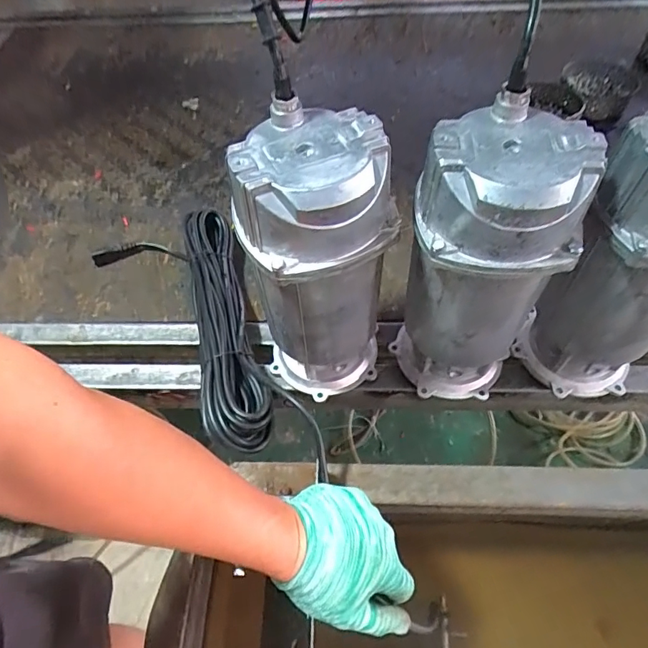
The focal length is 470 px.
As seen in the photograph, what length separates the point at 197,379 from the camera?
0.583 m

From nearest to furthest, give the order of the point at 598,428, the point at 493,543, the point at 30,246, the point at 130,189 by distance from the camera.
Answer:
1. the point at 493,543
2. the point at 30,246
3. the point at 130,189
4. the point at 598,428

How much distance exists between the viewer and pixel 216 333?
56.3 cm

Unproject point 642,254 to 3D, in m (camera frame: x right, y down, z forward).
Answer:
(0.242, -0.053, 0.357)

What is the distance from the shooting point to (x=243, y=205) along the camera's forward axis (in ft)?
1.162

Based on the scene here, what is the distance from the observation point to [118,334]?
0.624 metres

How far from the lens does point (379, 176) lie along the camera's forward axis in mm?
345

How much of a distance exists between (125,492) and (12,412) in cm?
7.3

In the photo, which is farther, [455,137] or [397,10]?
[397,10]

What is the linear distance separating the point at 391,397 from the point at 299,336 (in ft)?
0.575

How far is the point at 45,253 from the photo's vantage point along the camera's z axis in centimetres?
71.7

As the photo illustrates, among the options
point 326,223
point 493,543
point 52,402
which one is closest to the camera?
point 52,402

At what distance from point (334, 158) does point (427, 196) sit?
0.081 metres

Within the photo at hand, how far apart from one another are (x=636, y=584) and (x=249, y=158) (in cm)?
66.0

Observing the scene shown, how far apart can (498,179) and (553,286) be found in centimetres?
20.3

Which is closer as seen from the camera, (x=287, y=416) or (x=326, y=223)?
(x=326, y=223)

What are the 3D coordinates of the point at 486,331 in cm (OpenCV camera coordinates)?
(15.0, 0.7, 43.5)

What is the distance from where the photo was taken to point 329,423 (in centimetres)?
136.7

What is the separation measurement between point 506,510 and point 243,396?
30.6cm

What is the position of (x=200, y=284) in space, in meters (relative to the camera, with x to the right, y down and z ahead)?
(-0.163, -0.052, 0.621)

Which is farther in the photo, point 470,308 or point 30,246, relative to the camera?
point 30,246

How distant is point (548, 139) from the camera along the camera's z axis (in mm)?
345

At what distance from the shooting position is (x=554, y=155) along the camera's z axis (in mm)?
333
